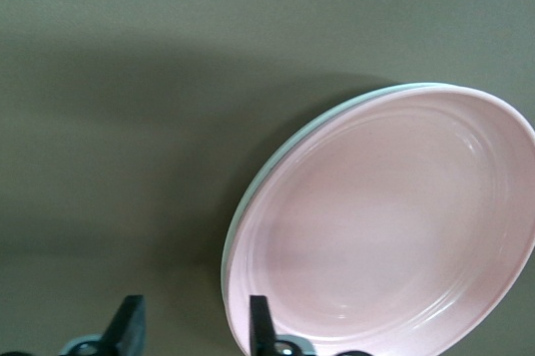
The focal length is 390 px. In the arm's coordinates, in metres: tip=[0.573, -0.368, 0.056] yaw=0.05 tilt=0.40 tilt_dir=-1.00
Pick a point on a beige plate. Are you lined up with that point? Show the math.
Beige plate: at (381, 226)
Where the gripper would land: (179, 238)
Offset right in the picture ~ 0.123 m
Offset up in the picture ~ -0.006 m (measured in the arm's xy plane; from this camera angle, the point appears above the landing spot)
Picture right, in the arm's axes = (cos(yaw), sin(yaw)) = (cos(0.05), sin(0.05)) = (0.999, 0.050)
Picture up, in the arm's axes = (-sin(yaw), cos(yaw)) = (-0.050, 0.999)
Move = offset right * picture right + offset up * picture up = 0.123 * (0.999, 0.050) + (-0.006) * (-0.050, 0.999) = (0.123, 0.000) m
Goal = tip + move = (0.573, -0.368) + (0.123, 0.000) = (0.696, -0.368) m
Distance to move = sqrt(0.123**2 + 0.000**2) = 0.123 m
Lined up (within 0.02 m)? 0.123 >= 0.02, so no
